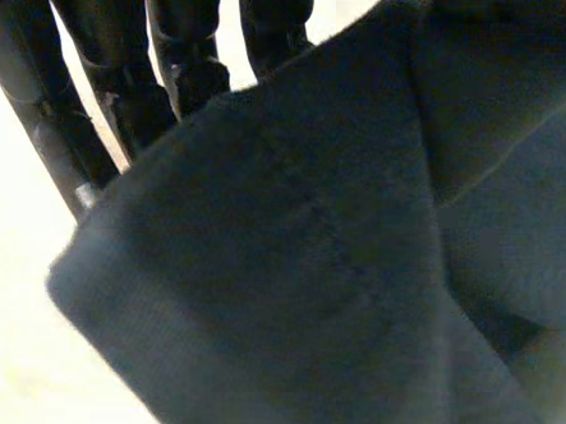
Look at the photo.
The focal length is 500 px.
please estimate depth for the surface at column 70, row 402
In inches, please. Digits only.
24
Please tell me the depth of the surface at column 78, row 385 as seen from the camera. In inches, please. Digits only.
24
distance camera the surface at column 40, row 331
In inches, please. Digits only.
24
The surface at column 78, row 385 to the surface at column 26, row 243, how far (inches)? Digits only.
8
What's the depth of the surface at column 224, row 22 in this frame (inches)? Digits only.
30
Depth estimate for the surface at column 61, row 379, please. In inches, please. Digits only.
24
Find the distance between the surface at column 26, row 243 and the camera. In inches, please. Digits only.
25
